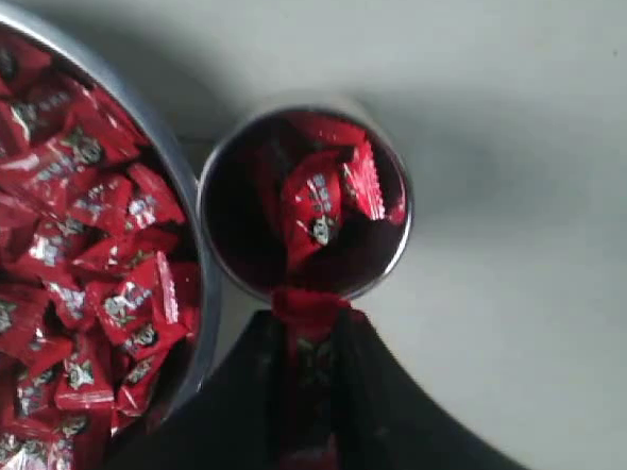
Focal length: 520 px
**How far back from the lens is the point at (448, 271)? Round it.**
roughly 10 in

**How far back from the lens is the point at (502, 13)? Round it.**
roughly 9 in

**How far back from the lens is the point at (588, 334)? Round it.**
roughly 10 in

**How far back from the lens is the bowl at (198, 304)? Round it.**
roughly 9 in

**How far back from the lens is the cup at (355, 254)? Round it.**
roughly 7 in

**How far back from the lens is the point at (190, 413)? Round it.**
roughly 3 in

